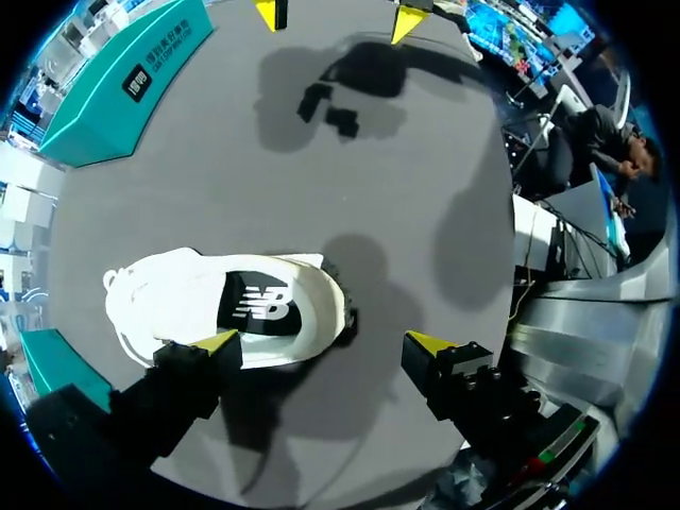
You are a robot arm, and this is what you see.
what is distance of the spot at pixel x=236, y=190 to the camera
Answer in a sentence. Answer: Along the camera's viewing axis, the spot at pixel x=236, y=190 is 235 mm out.
Please estimate how far the black-stamped insole at x=260, y=308 lies from the spot at pixel x=369, y=291. Answer in a sentence. Answer: Going straight from the black-stamped insole at x=260, y=308 to the spot at pixel x=369, y=291 covers 112 mm.
Quick one: depth of the black-stamped insole at x=260, y=308? Answer in a sentence. Answer: The estimated depth of the black-stamped insole at x=260, y=308 from the camera is 187 mm.
Guess how far the spot at pixel x=350, y=256 is from the lens. Answer in a sentence. Answer: The distance from the camera to the spot at pixel x=350, y=256 is 236 mm.
What's the depth of the spot at pixel x=378, y=145 in this frame? Answer in a sentence. Answer: The range from the camera to the spot at pixel x=378, y=145 is 249 mm.
Need depth of the spot at pixel x=369, y=291 from the camera. Answer in a sentence. Answer: Measured from the camera, the spot at pixel x=369, y=291 is 234 mm away.
Measure the straight-line distance from the spot at pixel x=236, y=190 to the spot at pixel x=299, y=97. Answer in a sentence. Answer: The distance of the spot at pixel x=236, y=190 from the spot at pixel x=299, y=97 is about 156 mm.
